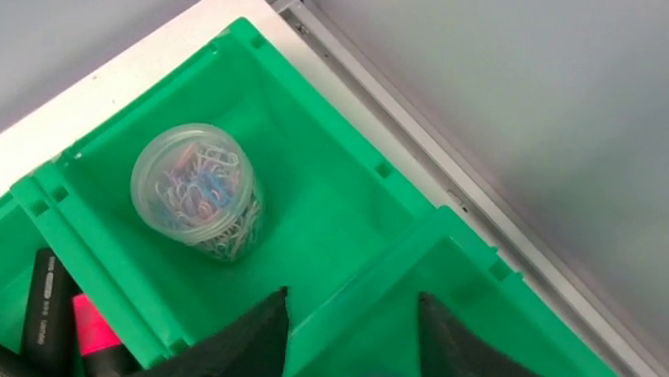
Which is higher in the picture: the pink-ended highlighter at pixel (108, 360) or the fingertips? The fingertips
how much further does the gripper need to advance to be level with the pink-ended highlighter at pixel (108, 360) 29 mm
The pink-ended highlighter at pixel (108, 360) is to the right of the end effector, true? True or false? False
